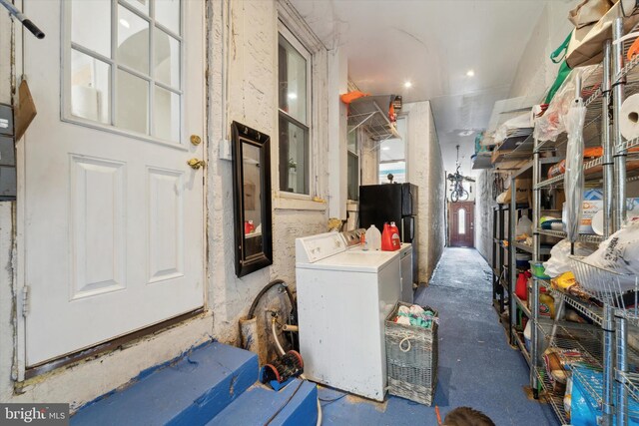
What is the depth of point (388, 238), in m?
2.385
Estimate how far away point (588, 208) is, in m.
1.196
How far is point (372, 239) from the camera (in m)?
2.539
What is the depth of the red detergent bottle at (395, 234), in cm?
242.4
